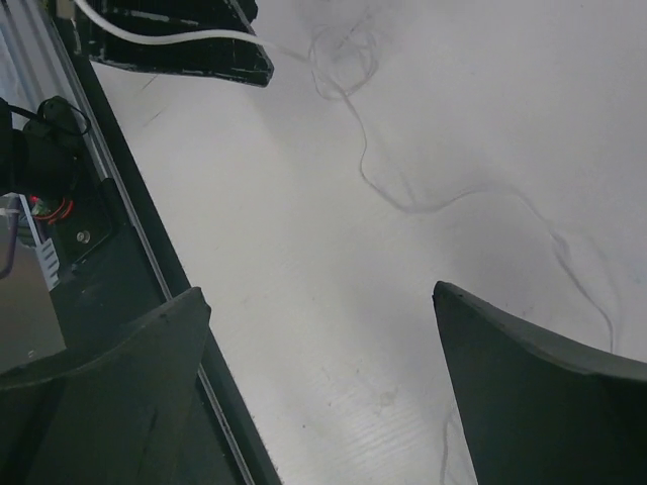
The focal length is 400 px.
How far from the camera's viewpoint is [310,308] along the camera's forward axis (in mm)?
325

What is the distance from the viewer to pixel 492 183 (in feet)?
0.94

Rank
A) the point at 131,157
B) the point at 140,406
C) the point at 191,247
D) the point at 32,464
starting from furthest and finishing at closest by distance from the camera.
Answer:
the point at 131,157
the point at 191,247
the point at 140,406
the point at 32,464

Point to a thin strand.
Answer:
(404, 205)

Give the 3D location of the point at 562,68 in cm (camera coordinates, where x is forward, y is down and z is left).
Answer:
(27.9, -12.9, -17.0)

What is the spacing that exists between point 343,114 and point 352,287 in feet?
0.48

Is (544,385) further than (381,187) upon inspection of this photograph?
No

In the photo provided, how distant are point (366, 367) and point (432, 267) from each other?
92mm

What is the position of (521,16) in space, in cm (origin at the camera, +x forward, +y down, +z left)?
(29.3, -17.4, -14.7)

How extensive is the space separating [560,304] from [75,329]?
449 millimetres

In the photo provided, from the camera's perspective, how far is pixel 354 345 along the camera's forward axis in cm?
30.9

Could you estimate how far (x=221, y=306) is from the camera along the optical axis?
35.6cm

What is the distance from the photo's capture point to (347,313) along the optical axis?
1.029ft

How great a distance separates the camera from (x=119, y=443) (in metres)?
0.09

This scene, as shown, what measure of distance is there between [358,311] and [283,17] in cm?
28.0

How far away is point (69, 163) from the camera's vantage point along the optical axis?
1.365ft

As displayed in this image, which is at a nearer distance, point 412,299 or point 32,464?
point 32,464

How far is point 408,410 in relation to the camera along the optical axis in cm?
28.9

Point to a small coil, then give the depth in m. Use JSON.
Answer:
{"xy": [344, 51], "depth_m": 0.342}
